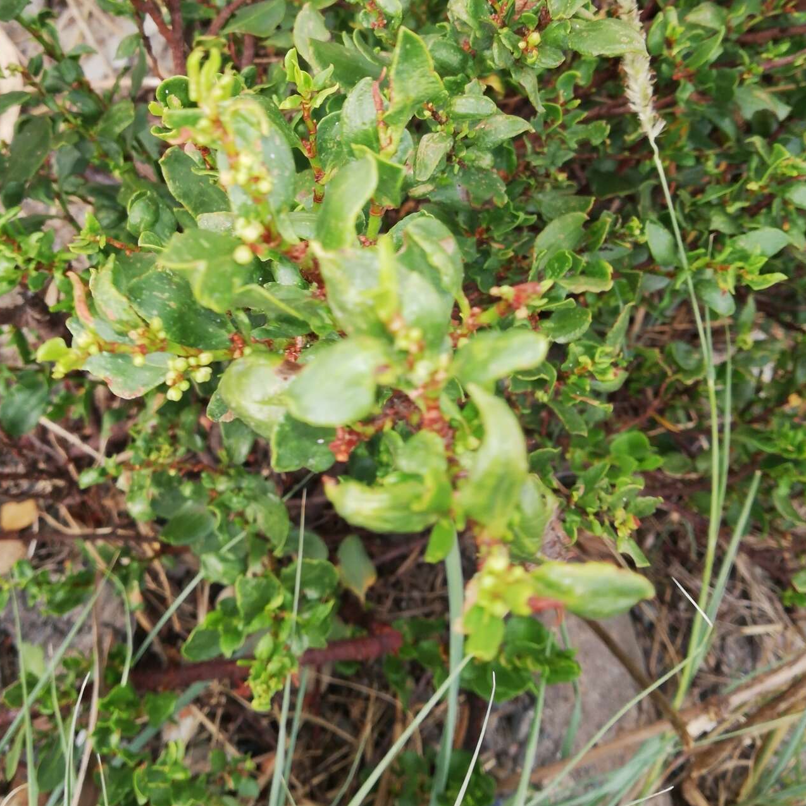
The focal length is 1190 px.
Where along the depth axis is the red branch at (141,681), counting from the camera (mm)?
approximately 577 mm
Depth reading at the green grass blade at (453,693) (mm)?
approximately 482 mm
Let me know whether the glossy green leaf at (339,382) is farther from the camera than 100 mm. (Y/N)
Y
